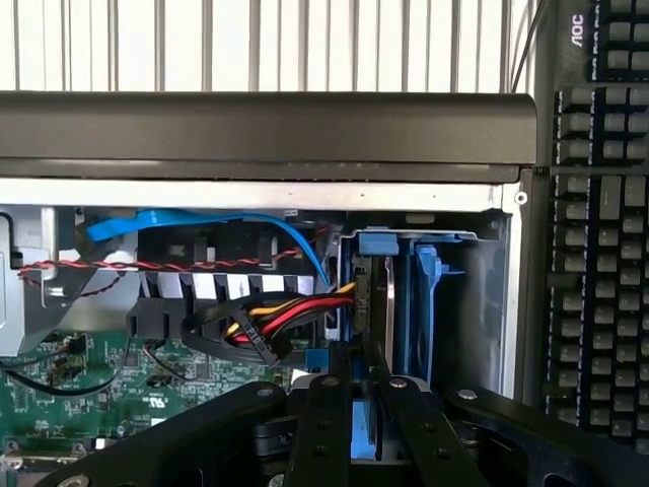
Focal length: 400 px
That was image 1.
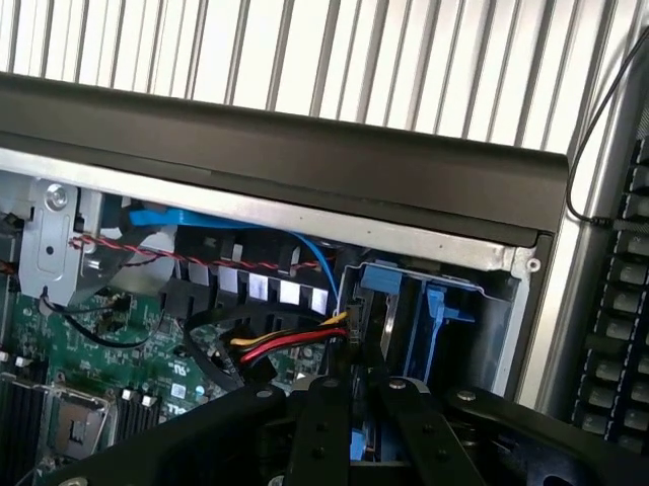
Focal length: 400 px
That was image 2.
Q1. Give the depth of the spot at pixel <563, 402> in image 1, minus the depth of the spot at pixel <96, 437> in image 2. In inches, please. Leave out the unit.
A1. -2.8

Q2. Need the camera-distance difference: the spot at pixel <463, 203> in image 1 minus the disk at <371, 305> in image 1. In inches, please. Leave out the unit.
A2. -0.9

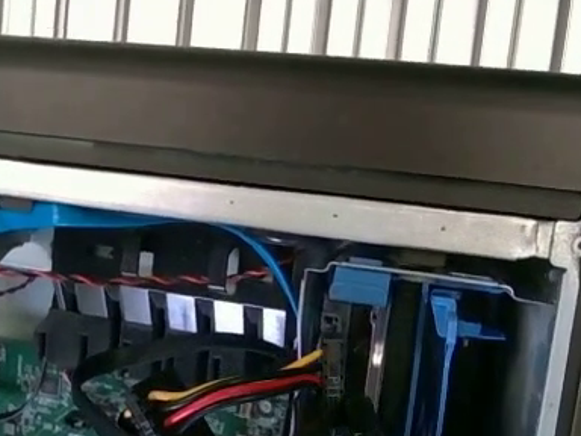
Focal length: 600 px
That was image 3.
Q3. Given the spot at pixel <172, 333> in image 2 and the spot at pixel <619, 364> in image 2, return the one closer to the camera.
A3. spot at pixel <619, 364> in image 2

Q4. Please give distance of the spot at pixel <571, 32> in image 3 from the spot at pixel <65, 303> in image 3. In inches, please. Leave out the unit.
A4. 11.1

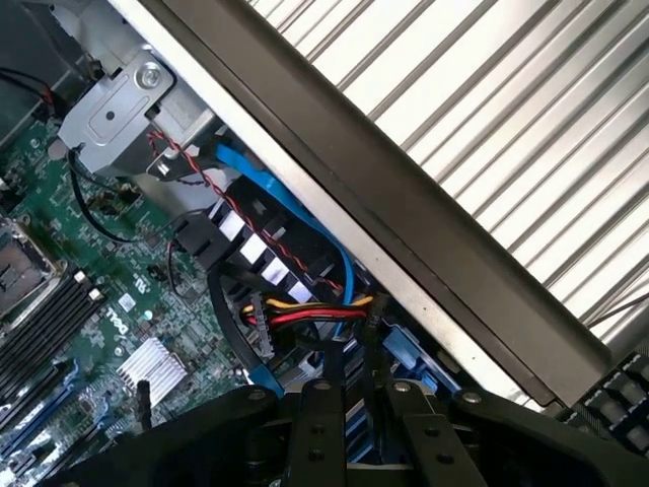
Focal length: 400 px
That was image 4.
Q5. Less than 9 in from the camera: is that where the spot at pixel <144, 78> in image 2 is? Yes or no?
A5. no

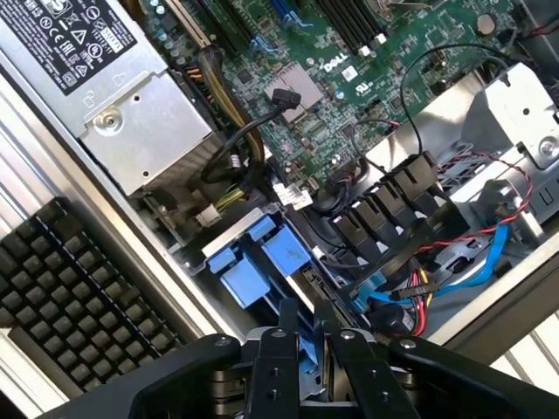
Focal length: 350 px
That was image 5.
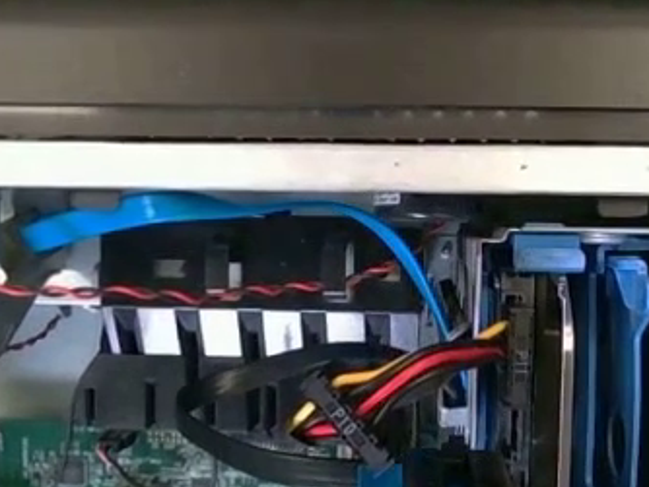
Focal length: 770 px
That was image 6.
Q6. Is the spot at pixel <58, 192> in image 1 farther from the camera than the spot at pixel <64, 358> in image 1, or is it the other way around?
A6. spot at pixel <64, 358> in image 1

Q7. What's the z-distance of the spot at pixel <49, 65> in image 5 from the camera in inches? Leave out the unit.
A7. 7.4

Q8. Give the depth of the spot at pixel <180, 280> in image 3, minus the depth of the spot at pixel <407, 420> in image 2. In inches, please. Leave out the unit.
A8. 5.6

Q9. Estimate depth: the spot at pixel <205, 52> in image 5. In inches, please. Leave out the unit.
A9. 10.3

